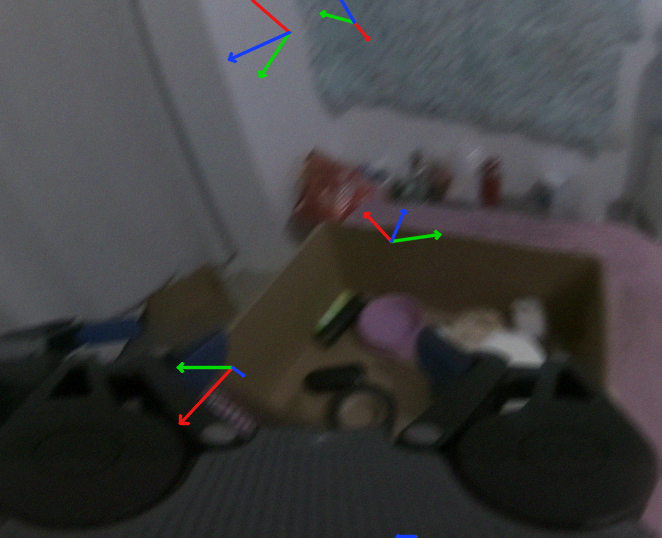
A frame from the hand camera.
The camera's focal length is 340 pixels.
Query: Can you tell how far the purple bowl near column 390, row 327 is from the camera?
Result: About 17.0 inches.
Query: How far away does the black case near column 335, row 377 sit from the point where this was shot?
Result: Somewhere near 15.6 inches.
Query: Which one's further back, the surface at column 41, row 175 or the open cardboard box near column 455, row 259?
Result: Farther: the surface at column 41, row 175
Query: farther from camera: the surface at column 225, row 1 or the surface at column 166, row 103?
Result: I think the surface at column 166, row 103.
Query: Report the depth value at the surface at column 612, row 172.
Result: It's about 40.9 inches away.
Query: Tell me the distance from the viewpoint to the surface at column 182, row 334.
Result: 49.0 inches or so.
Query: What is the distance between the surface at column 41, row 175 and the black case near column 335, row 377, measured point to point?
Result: Estimated: 43.0 inches.
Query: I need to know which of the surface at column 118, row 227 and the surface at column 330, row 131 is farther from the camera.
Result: The surface at column 330, row 131 is the farther one.
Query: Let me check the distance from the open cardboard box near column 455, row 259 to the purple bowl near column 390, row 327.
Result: Looks like 4.7 inches.
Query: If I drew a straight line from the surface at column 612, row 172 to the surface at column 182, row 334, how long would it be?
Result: approx 74.4 inches
